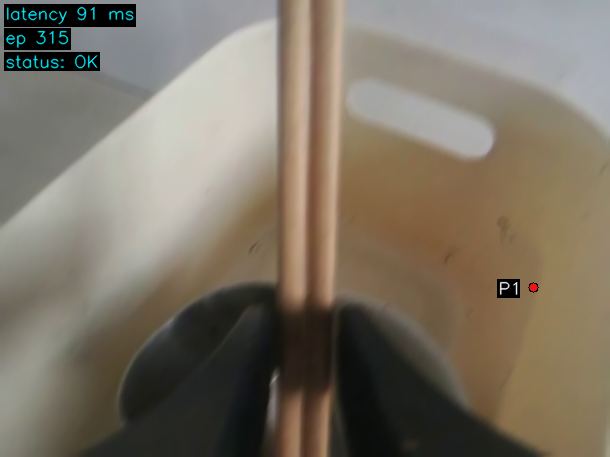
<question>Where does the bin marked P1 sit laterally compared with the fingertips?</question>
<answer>Right by 4.1in.</answer>
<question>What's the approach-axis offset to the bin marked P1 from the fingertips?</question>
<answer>3.4in.</answer>
